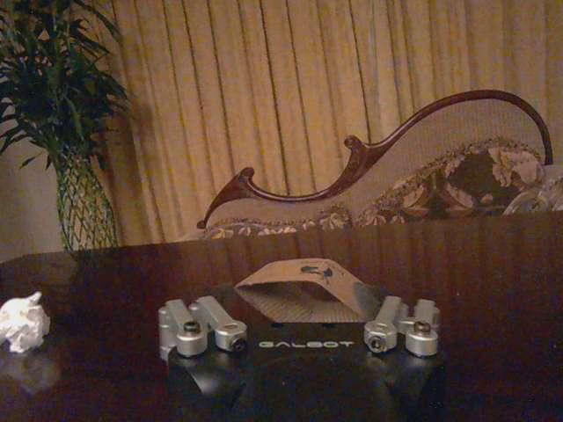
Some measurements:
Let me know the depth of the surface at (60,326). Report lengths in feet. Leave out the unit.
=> 1.1
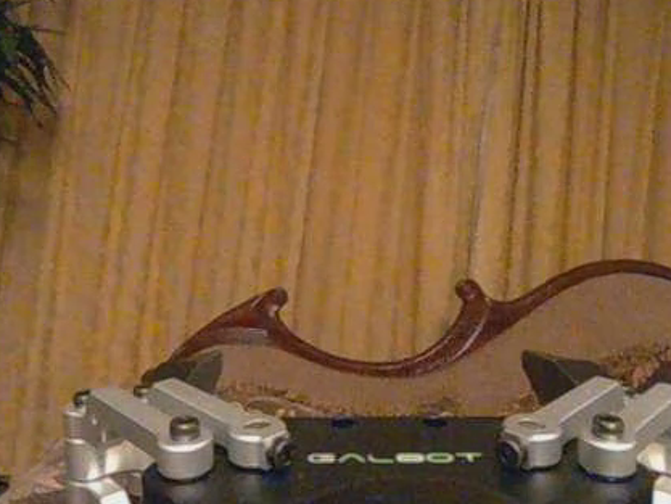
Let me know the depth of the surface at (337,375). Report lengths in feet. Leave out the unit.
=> 5.8
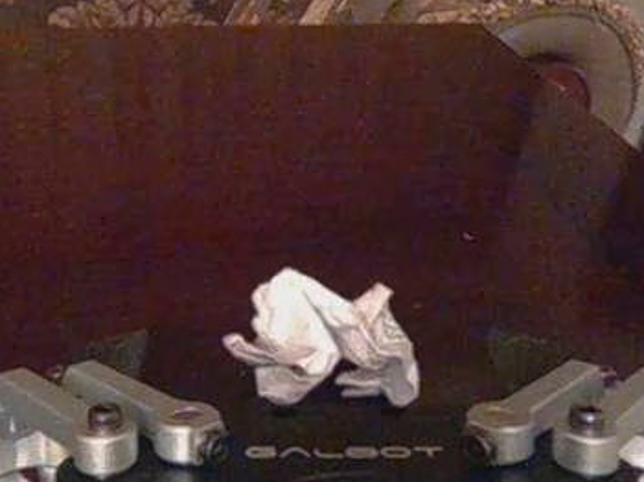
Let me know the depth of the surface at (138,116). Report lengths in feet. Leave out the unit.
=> 1.2
